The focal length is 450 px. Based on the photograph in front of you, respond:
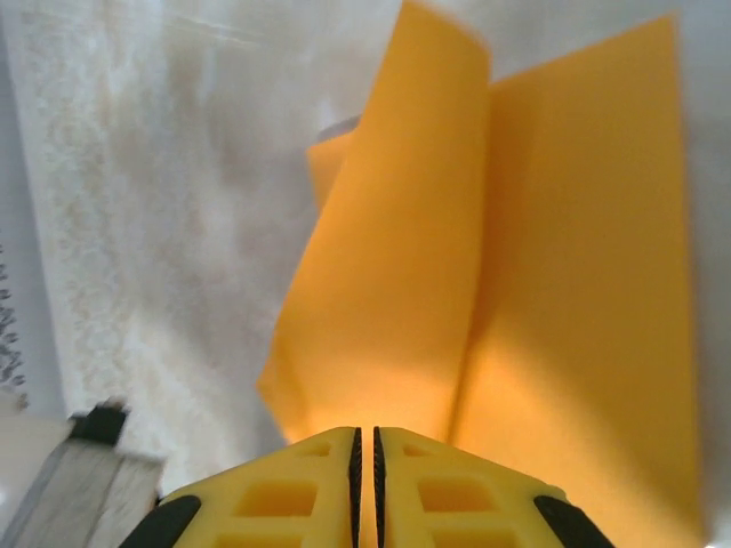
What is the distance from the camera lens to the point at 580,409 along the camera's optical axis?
0.10 m

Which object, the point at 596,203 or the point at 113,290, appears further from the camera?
the point at 113,290

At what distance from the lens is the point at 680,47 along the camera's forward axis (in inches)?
2.97

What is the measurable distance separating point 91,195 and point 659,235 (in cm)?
38.9

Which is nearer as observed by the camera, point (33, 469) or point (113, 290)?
point (33, 469)

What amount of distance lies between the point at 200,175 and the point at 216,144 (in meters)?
0.02

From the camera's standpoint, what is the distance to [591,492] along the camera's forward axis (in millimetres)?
97

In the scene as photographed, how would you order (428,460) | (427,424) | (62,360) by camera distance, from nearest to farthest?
(428,460), (427,424), (62,360)

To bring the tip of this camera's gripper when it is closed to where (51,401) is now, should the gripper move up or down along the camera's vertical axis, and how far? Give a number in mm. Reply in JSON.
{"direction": "down", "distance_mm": 136}

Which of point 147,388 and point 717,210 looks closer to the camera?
point 717,210

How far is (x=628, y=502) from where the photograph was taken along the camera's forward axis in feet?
0.30

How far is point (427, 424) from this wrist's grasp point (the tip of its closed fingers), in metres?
0.03

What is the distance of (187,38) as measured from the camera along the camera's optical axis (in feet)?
0.66

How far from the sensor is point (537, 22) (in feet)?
0.30

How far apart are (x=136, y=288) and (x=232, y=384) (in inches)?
5.25

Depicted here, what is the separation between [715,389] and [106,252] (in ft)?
1.24

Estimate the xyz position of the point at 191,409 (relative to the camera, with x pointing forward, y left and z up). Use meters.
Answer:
(0.264, 0.103, -0.077)

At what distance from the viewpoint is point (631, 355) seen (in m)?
0.09

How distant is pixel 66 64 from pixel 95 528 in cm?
39.1

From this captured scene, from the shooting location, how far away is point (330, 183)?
143 millimetres

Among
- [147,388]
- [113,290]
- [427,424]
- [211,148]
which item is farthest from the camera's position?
[113,290]

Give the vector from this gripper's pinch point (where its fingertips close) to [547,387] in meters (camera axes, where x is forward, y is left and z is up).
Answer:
(0.008, -0.041, 0.011)

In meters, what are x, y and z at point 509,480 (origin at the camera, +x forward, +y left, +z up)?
(0.068, -0.022, -0.031)

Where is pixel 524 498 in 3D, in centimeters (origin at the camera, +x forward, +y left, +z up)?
(6.3, -2.2, -3.1)

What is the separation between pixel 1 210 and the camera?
0.57 meters

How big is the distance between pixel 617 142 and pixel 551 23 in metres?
0.03

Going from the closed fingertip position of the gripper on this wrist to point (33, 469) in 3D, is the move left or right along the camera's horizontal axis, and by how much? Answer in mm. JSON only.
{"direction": "left", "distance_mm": 68}
